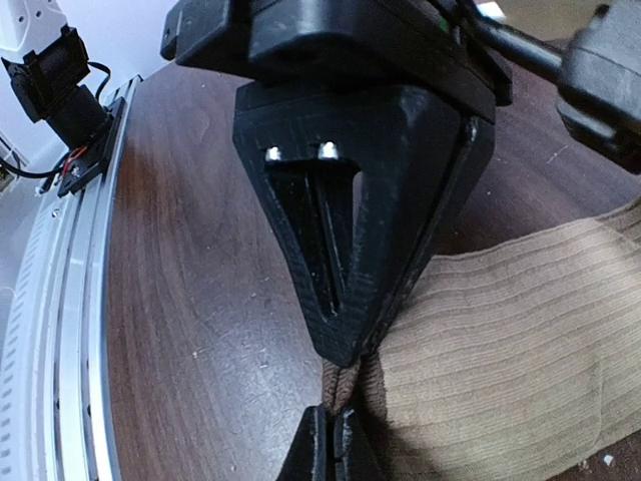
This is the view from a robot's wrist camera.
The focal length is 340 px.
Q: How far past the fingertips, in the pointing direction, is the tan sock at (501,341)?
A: 1.0 centimetres
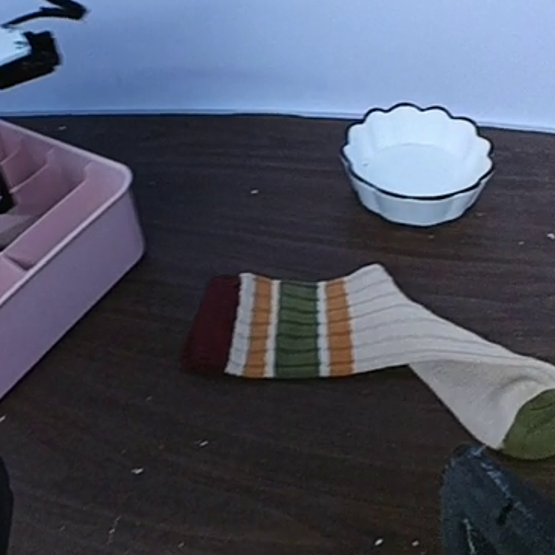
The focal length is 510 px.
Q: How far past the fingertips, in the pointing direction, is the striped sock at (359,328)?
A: 22.2 centimetres
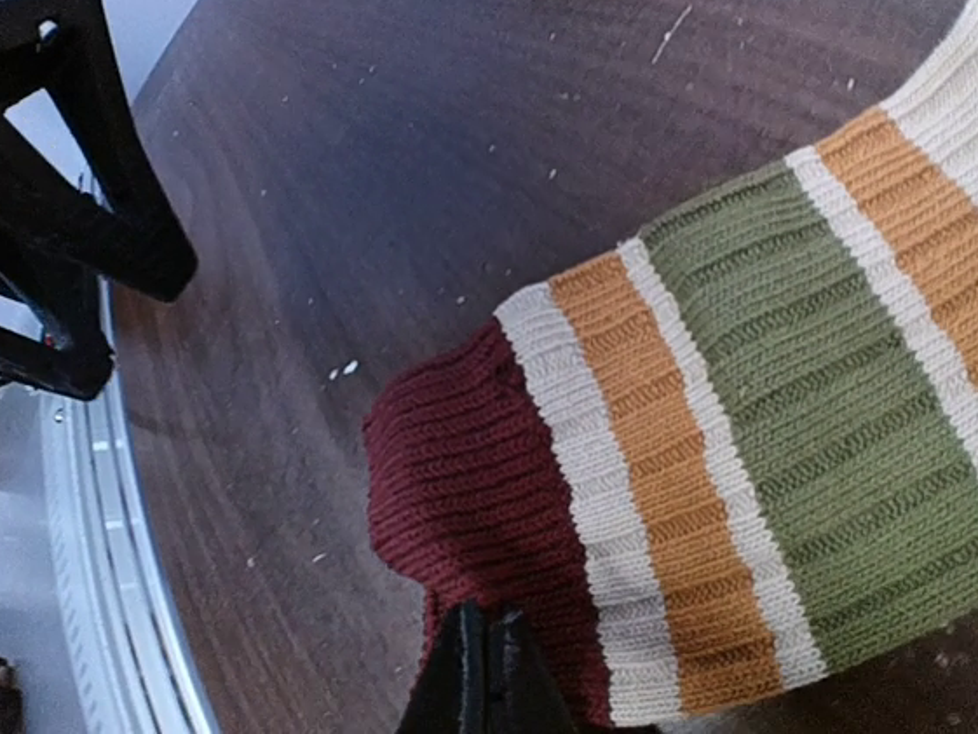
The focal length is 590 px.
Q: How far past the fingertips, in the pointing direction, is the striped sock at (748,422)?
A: 1.0 centimetres
